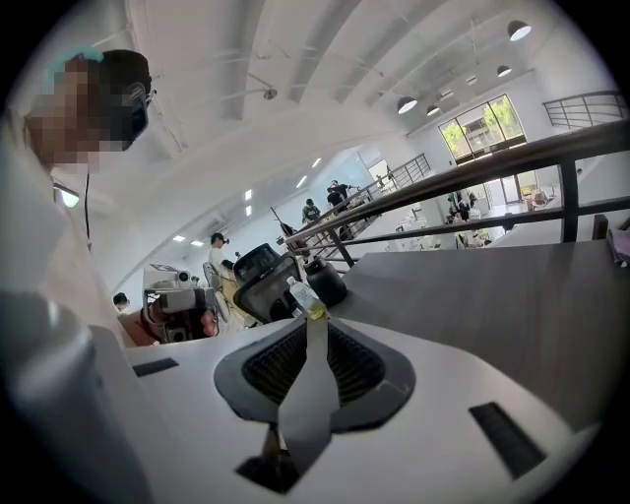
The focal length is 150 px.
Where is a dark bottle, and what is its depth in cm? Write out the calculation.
Pixel: (327, 281)
Endpoints: (309, 260), (340, 300)
Apparent size = sqrt((340 - 309)^2 + (300 - 260)^2) = 51 px
Actual size ≈ 21.3 cm
Distance = focal length * actual size / apparent size = 150 * 21.3 / 51 = 62.6 cm
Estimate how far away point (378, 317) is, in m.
0.42
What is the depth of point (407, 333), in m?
0.32
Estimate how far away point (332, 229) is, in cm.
104.0
